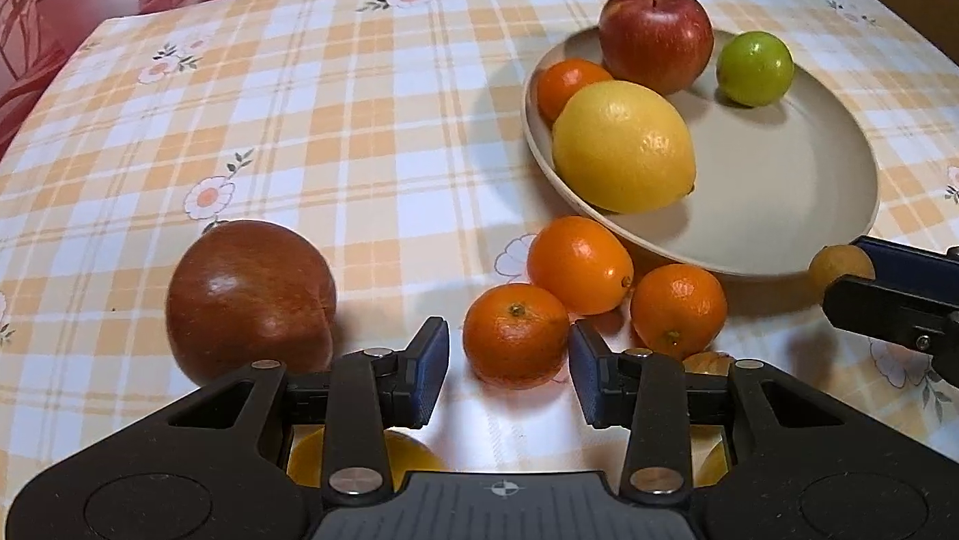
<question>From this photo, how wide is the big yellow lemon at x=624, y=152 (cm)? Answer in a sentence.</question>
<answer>The real-world width of the big yellow lemon at x=624, y=152 is close to 5.9 centimetres.</answer>
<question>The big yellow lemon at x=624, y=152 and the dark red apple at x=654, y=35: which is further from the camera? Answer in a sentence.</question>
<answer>From the camera's viewpoint, the farther of the big yellow lemon at x=624, y=152 and the dark red apple at x=654, y=35 is the dark red apple.</answer>
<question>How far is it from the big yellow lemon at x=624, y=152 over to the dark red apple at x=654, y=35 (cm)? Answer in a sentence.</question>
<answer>The distance separating the big yellow lemon at x=624, y=152 and the dark red apple at x=654, y=35 is roughly 8.5 centimetres.</answer>
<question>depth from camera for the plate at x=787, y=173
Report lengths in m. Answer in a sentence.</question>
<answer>From the viewpoint of this photo, the plate at x=787, y=173 is 0.246 metres away.</answer>
